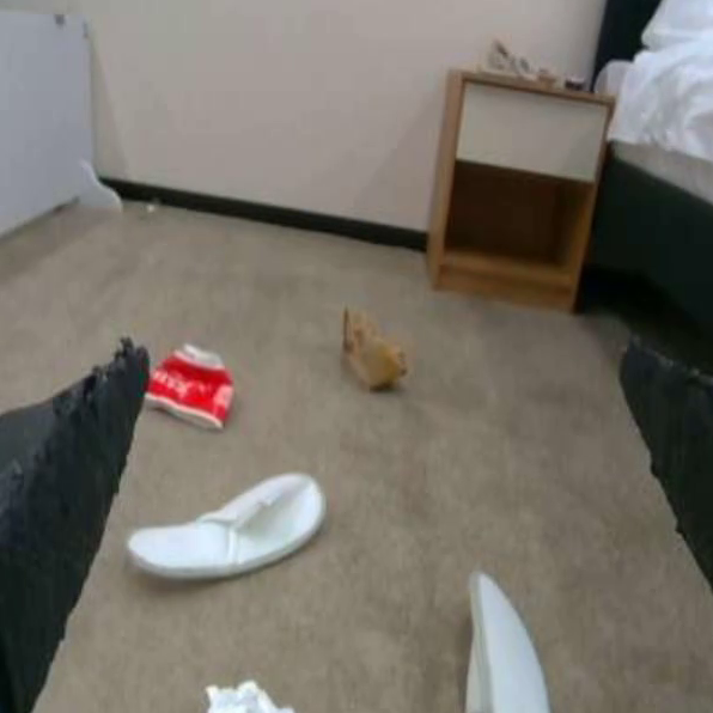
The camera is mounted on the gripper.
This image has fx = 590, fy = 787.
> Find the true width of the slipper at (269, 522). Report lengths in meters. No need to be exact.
0.08 m.
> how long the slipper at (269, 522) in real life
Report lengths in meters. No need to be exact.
0.24 m.
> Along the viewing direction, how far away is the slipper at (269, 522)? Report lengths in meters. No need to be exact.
0.75 m.
